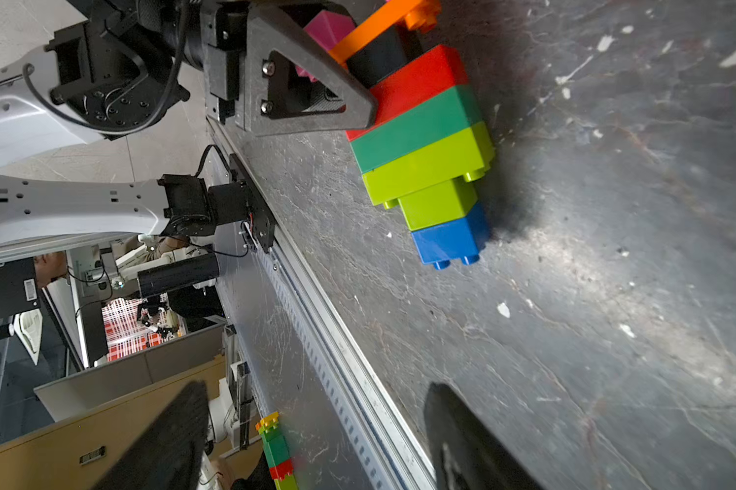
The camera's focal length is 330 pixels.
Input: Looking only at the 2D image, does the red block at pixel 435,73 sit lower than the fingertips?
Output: No.
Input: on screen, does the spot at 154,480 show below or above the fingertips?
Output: In the photo, the spot at 154,480 is below the fingertips.
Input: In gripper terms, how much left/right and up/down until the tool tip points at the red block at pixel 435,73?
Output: Go 5.4 centimeters to the right and 7.1 centimeters up.
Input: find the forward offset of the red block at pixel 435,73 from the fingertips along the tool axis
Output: About 11.0 centimeters, forward only.
